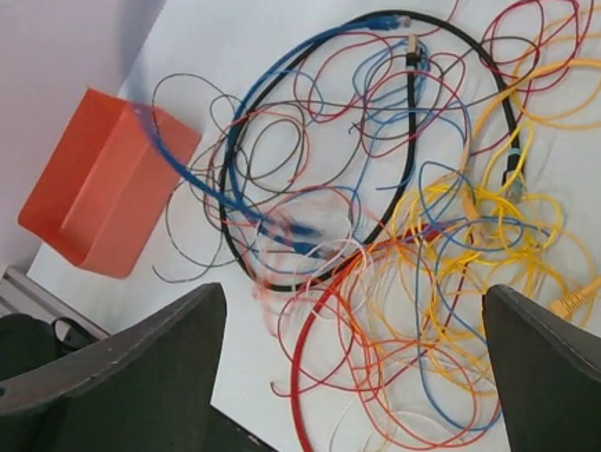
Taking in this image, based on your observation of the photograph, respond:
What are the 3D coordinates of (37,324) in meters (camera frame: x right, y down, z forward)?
(-0.241, 0.091, 0.523)

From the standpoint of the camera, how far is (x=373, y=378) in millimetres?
425

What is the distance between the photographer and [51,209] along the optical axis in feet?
2.43

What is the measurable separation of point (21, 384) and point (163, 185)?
1.876 feet

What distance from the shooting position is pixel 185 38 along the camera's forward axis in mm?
752

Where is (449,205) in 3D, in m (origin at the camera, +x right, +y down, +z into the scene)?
(0.123, -0.017, 0.436)

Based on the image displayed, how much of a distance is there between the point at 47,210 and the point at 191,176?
0.751 feet

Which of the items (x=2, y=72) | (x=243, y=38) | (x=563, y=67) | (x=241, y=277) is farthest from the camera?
(x=2, y=72)

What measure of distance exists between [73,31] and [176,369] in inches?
31.18

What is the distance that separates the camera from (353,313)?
1.494 ft

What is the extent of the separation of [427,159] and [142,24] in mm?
577

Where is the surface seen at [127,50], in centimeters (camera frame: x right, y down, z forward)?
(-25.8, -26.5, 84.7)

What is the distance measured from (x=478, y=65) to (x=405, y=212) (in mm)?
147

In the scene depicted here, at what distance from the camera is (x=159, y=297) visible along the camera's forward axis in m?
0.60

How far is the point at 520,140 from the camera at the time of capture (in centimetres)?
42.1

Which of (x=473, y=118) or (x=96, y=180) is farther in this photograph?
(x=96, y=180)

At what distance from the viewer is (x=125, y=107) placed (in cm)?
73.1

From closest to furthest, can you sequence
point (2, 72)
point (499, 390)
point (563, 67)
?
point (499, 390) → point (563, 67) → point (2, 72)

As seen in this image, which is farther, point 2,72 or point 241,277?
point 2,72

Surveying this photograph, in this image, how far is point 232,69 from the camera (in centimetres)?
66.7

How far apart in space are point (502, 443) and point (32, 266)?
66.5cm

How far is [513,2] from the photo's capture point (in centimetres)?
46.9

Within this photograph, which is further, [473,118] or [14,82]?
[14,82]
